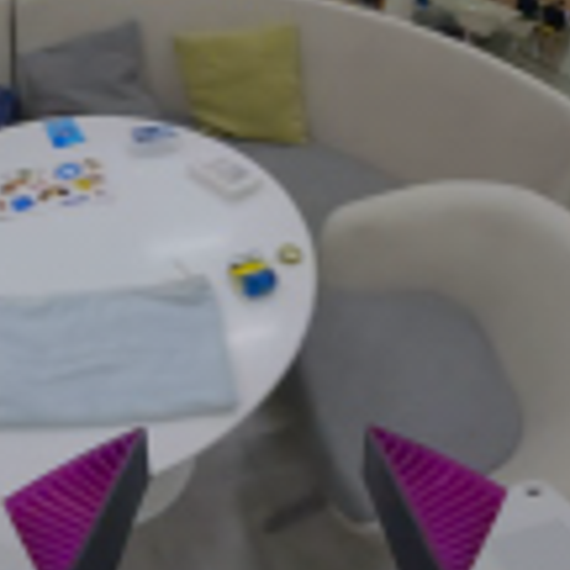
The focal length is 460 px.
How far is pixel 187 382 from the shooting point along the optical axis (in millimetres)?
503

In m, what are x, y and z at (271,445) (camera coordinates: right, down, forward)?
(-0.032, 0.443, 1.221)

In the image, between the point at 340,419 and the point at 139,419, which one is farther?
the point at 340,419

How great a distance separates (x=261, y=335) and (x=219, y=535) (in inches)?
28.11

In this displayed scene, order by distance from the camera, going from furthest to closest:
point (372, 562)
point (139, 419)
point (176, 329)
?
point (372, 562) > point (176, 329) > point (139, 419)

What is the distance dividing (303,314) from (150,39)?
1237 mm

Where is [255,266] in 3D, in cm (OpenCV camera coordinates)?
(-3.9, -2.5, 62.5)

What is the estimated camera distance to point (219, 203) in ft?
2.490

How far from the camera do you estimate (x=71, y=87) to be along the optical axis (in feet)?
4.021

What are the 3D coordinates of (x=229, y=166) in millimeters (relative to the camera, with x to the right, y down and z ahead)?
(-99, -214, 810)

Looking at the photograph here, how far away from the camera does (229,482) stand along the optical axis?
1.121 m

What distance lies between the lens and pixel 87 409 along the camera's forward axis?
0.450 metres

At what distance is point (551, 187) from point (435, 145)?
387 mm

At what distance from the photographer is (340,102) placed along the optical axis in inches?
56.36

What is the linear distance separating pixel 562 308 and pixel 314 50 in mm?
1112

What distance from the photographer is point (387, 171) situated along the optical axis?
145.7 centimetres

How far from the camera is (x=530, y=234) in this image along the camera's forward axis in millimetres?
832

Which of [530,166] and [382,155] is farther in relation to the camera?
[382,155]

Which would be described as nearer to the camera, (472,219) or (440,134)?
(472,219)

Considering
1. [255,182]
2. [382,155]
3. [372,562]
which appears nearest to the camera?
[255,182]

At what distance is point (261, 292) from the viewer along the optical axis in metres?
0.621

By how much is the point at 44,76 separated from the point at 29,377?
3.806ft

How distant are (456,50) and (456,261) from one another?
2.255 ft
